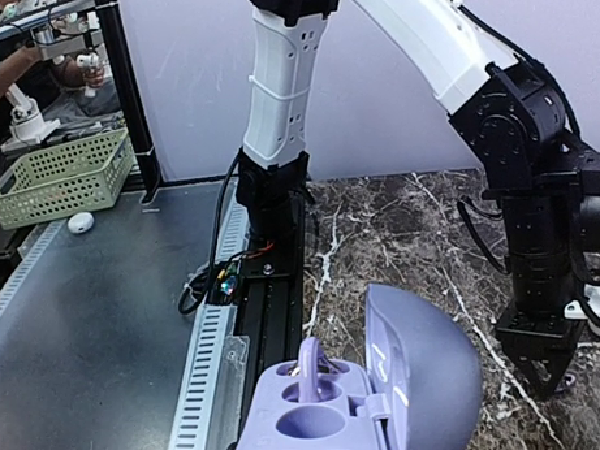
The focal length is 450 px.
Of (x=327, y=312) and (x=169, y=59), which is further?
(x=169, y=59)

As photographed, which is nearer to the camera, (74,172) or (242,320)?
(242,320)

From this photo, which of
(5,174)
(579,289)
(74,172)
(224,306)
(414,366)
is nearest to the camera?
(414,366)

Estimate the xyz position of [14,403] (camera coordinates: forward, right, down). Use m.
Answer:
(0.427, -0.341, 0.210)

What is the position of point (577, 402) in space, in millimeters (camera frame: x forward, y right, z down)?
(356, 273, 174)

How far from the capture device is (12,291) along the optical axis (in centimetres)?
61.0

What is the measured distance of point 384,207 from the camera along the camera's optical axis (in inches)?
26.99

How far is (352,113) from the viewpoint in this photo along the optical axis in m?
0.751

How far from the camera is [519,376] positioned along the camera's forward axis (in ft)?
1.300

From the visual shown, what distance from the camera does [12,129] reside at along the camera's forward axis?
1.120 metres

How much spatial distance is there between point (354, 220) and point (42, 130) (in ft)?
3.378

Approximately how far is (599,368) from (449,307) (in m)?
0.189

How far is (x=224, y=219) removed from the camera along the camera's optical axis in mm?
711

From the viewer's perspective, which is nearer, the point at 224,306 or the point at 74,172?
the point at 224,306

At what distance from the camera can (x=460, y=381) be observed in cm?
6.7

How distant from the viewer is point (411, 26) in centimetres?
29.9

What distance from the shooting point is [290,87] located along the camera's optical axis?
45.5 centimetres

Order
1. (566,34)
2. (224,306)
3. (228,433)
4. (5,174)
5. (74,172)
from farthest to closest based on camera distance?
(74,172) → (5,174) → (566,34) → (224,306) → (228,433)

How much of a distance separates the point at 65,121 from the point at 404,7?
1.272 meters

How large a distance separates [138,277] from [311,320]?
0.879 feet

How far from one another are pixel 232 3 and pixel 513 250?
583 mm

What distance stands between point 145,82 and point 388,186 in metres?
0.466

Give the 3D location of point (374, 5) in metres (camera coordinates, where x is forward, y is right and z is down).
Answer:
(0.313, 0.056, -0.169)
